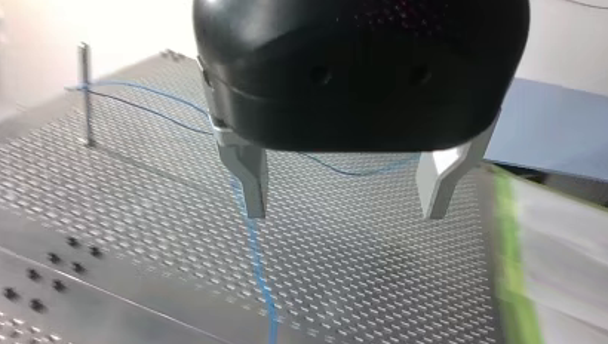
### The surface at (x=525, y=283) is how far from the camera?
67.4 cm.

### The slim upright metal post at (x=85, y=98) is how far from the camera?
67.4 cm.

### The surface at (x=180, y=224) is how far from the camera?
60.5 cm.

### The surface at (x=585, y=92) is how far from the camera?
131.3 cm.

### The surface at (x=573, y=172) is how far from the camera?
99.2 cm.

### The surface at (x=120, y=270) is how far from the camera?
51.4 cm.

